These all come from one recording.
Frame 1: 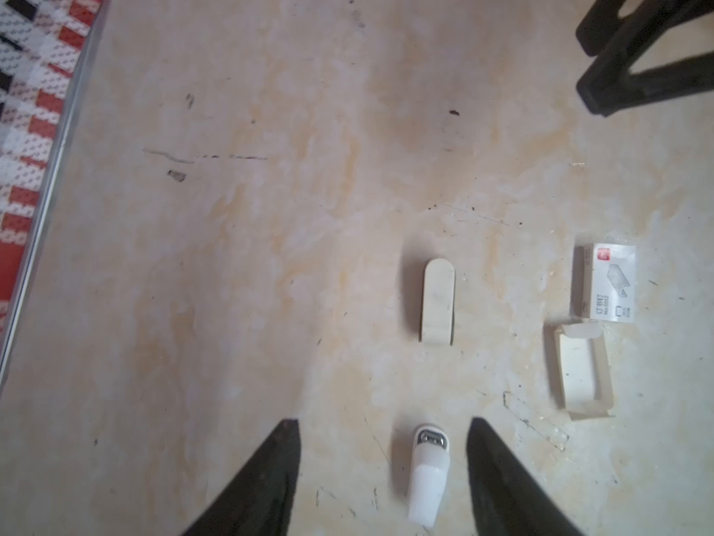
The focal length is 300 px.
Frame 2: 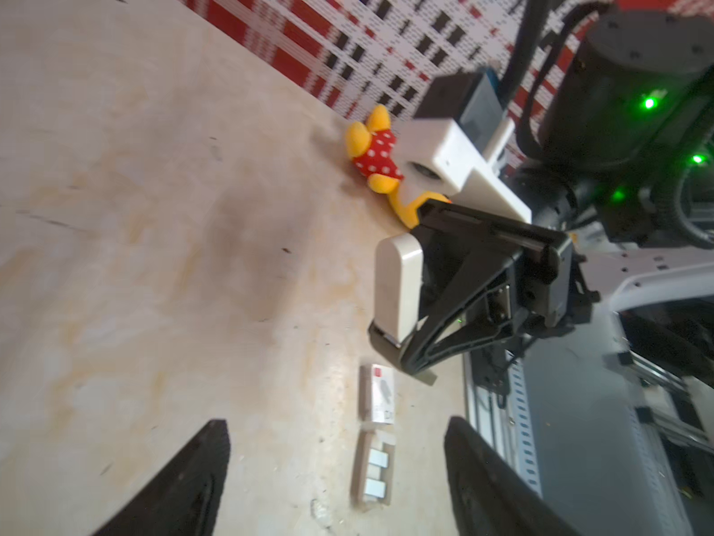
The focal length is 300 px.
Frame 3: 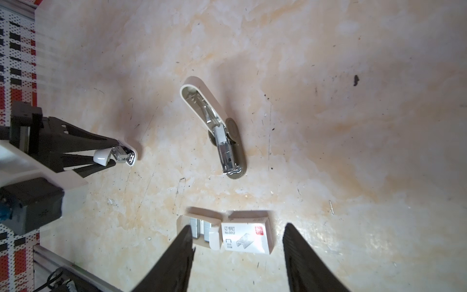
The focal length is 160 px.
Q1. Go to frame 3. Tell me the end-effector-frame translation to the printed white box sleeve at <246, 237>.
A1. Right by 0.5 inches, down by 3.1 inches and forward by 2.1 inches

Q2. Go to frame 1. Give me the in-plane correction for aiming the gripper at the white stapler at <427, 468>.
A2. Right by 1.3 inches and down by 5.0 inches

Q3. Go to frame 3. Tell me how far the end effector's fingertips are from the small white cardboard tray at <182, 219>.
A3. About 6.1 inches

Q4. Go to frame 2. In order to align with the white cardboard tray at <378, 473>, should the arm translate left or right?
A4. Right

